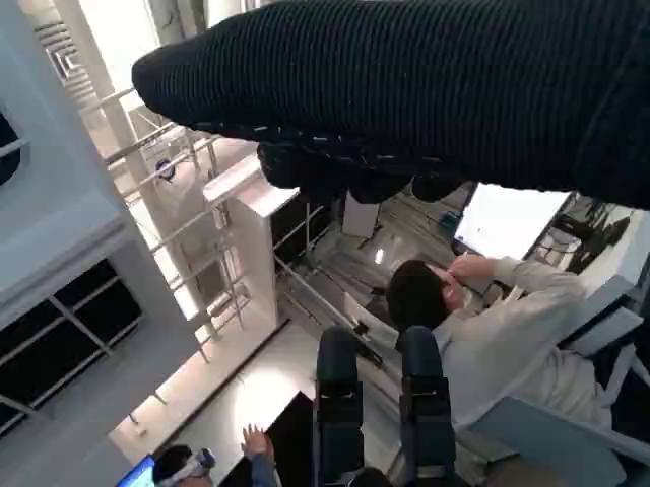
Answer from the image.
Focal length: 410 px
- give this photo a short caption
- robot's view of a busy workspace
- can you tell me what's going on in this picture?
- it's a tilted view of an indoor space with white railings, a dark-haired person in a light top near a bright screen, another person with something white on their face at the bottom, and black gripper fingers in front.
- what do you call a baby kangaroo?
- a joey
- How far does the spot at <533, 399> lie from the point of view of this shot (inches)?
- 38.2 inches
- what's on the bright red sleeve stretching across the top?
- the ribbed, sleeve-like thing across the top is actually black, not red.
